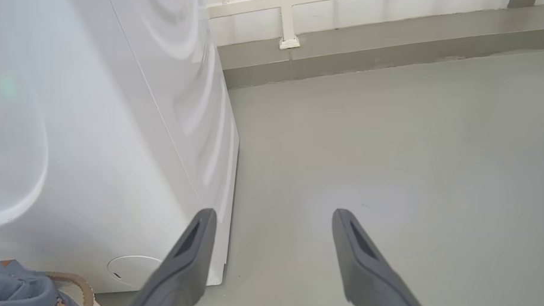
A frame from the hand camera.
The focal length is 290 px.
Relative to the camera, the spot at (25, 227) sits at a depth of thirty-five centimetres.
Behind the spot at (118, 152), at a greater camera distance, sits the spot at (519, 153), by thirty-three centimetres.
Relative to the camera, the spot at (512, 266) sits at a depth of forty-three centimetres.
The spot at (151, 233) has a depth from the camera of thirty-six centimetres.
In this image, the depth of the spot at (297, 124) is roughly eighty centimetres.
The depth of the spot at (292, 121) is eighty-two centimetres.
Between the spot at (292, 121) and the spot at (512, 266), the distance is fifty-five centimetres.
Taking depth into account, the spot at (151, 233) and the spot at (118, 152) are thirteen centimetres apart.
